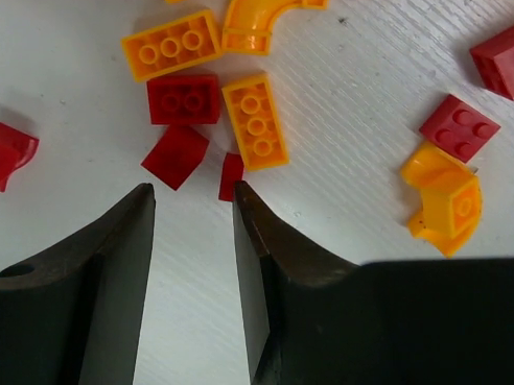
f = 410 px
Set the gripper width for the small red lego at [458, 128]: how wide is it? Reply in plain English.
About 0.018 meters across.
